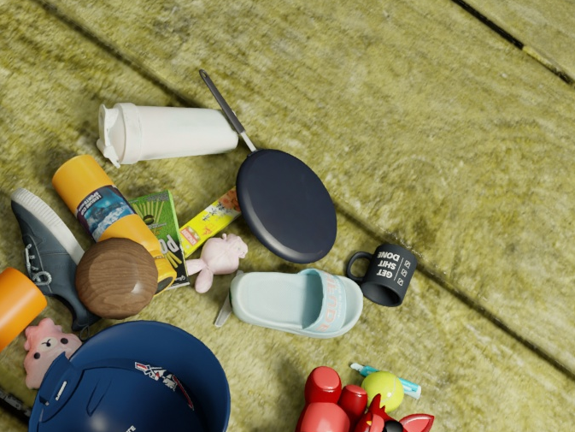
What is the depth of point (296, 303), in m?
1.162
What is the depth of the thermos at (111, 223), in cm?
115.7
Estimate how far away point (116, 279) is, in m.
1.063
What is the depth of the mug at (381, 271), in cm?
128.2
